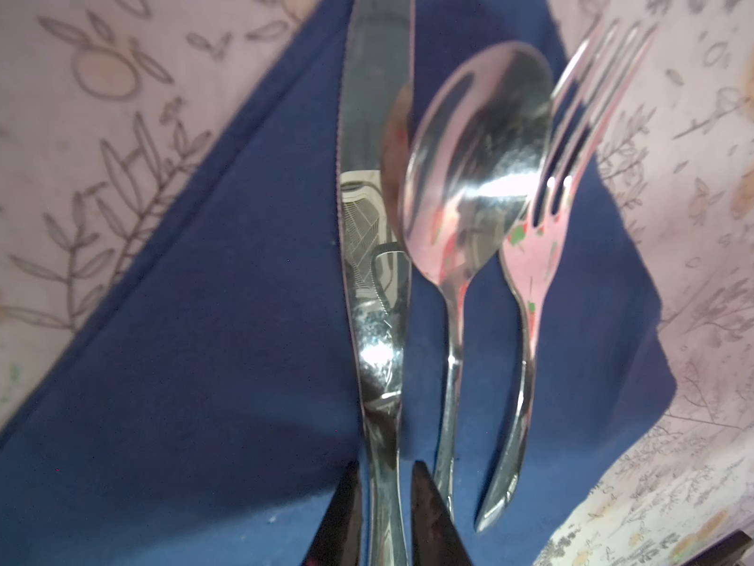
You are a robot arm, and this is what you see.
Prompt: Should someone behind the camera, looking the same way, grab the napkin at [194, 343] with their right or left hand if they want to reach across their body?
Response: Right.

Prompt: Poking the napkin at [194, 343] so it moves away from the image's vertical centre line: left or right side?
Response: Right.

